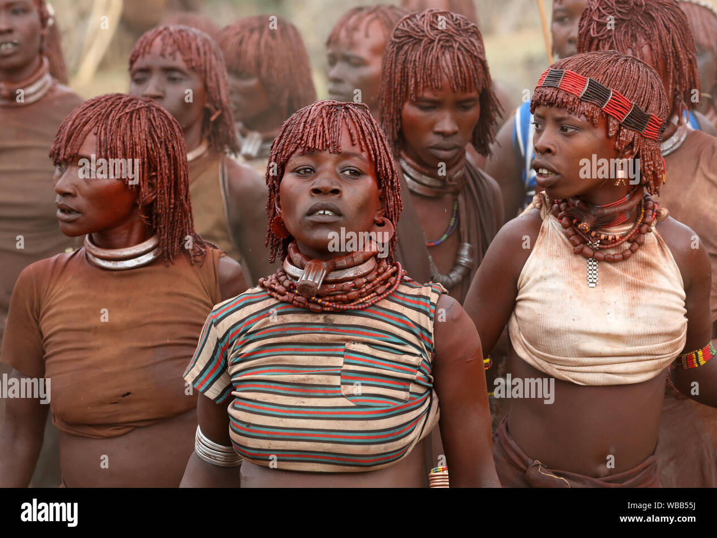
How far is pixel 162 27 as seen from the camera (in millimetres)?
4695

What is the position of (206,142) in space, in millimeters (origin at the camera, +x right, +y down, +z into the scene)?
(-767, -636, 4668)

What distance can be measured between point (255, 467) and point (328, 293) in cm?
50

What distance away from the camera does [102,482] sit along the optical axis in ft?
10.1

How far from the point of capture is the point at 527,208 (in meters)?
3.08

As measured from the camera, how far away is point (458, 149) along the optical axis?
3.88 m

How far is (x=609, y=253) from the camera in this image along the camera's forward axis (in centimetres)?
285

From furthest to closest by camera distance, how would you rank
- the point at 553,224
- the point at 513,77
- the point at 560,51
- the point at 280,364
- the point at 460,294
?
the point at 513,77 → the point at 560,51 → the point at 460,294 → the point at 553,224 → the point at 280,364

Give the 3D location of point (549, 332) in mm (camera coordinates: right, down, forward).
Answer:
(590, 197, 2867)

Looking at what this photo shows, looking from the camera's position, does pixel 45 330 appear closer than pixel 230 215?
Yes

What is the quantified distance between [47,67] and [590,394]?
11.4 feet

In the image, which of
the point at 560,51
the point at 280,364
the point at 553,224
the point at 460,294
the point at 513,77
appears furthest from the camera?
the point at 513,77

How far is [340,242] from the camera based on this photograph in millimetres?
2414

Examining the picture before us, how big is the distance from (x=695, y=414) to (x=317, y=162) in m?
2.04

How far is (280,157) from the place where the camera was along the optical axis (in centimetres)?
250

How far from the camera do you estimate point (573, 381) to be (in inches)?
113

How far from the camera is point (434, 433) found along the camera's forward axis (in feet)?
11.5

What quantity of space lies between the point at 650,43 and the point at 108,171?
2067 mm

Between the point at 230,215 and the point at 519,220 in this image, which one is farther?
the point at 230,215

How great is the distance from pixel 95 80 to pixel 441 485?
560cm

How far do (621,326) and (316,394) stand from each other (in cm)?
102

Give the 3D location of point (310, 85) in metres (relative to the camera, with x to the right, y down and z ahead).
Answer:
(-0.33, -1.26, 6.38)

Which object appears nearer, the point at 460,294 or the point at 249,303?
the point at 249,303
